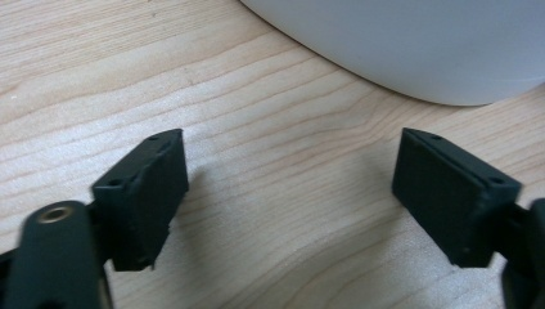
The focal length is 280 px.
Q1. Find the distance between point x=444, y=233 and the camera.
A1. About 7.4 centimeters

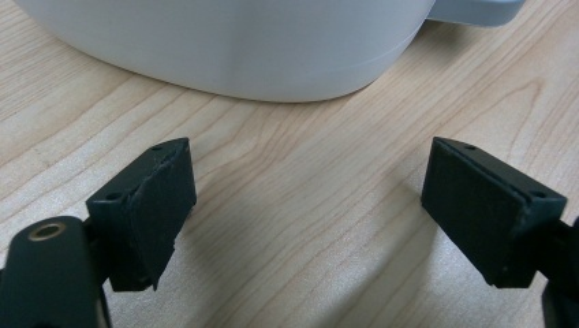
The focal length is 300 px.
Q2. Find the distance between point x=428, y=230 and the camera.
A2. About 9.9 centimeters

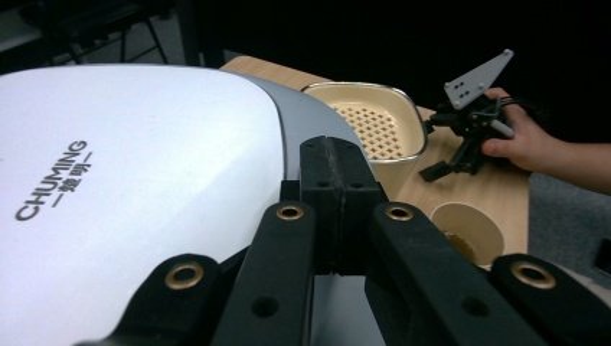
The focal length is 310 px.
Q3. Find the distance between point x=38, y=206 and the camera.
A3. About 10.0 centimeters

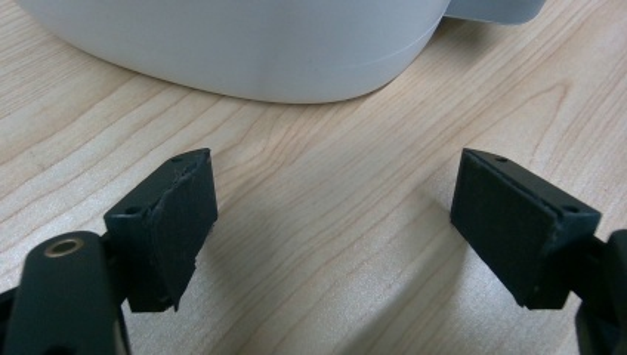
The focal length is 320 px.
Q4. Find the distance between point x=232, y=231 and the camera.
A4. About 10.1 centimeters

